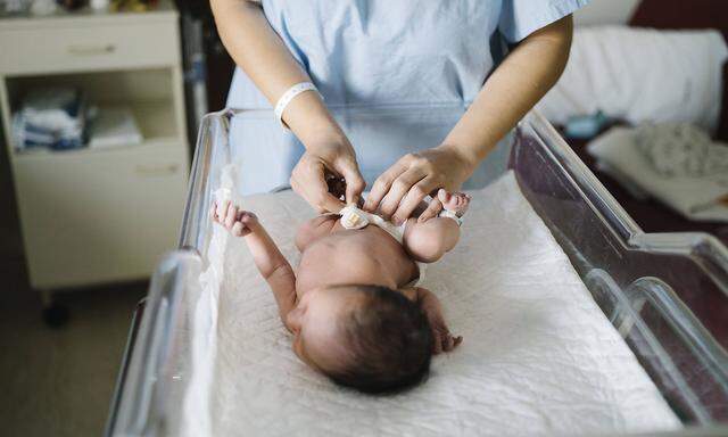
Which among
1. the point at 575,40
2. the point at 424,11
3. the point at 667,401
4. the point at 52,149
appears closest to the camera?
the point at 667,401

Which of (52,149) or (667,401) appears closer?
(667,401)

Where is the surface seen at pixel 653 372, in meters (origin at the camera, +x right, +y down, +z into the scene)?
(0.34, 0.18, 0.88)

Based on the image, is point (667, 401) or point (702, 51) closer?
point (667, 401)

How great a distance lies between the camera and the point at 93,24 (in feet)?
5.97

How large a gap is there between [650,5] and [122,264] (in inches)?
75.4

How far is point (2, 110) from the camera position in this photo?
73.5 inches

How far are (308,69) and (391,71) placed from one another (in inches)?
5.1

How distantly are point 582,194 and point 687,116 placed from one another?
150 centimetres

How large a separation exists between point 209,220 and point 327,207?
0.16 metres

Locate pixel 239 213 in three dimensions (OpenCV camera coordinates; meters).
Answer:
(-0.16, -0.01, 0.97)

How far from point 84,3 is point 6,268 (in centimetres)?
89

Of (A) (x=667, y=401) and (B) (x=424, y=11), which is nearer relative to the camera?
(A) (x=667, y=401)

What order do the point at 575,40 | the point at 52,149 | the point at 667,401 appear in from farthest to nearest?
1. the point at 575,40
2. the point at 52,149
3. the point at 667,401

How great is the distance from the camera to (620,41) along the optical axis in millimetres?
2420

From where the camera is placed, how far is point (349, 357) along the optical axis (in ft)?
2.70

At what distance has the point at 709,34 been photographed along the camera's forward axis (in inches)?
97.0

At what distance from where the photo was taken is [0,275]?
228 cm

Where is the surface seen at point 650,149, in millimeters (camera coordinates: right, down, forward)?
(805, -194, 2127)

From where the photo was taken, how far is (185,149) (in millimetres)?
2016

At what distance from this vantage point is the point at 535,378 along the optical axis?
2.84ft

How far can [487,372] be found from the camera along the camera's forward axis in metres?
0.87

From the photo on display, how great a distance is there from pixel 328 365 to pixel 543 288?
348 mm
